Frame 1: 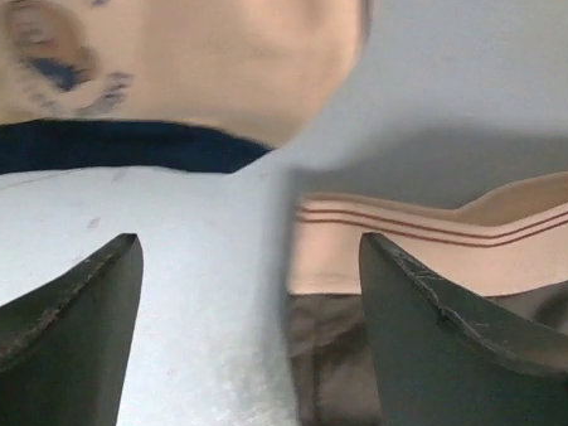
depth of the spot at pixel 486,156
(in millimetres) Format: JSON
{"result_mm": 200}

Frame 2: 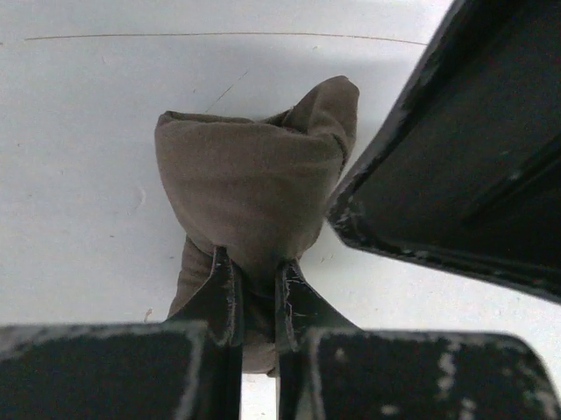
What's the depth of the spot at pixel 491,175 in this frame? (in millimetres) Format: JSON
{"result_mm": 59}

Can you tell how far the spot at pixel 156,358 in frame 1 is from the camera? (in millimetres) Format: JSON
{"result_mm": 204}

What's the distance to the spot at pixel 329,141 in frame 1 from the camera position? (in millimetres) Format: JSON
{"result_mm": 185}

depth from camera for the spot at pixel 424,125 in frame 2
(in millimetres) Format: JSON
{"result_mm": 66}

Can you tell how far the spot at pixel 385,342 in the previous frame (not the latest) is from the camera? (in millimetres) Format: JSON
{"result_mm": 126}

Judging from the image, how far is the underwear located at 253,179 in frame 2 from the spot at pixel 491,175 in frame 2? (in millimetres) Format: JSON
{"result_mm": 68}

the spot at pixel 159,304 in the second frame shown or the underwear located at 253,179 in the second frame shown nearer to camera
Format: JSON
{"result": "underwear located at 253,179 in the second frame shown"}

